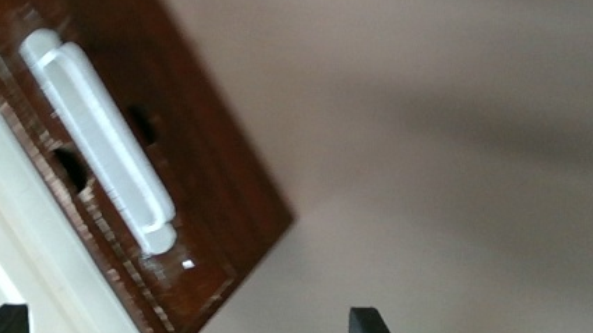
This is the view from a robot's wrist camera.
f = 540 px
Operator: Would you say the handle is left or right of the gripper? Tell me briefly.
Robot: Hmm, left.
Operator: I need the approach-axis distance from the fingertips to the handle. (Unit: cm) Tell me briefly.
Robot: Close to 27.9 cm.
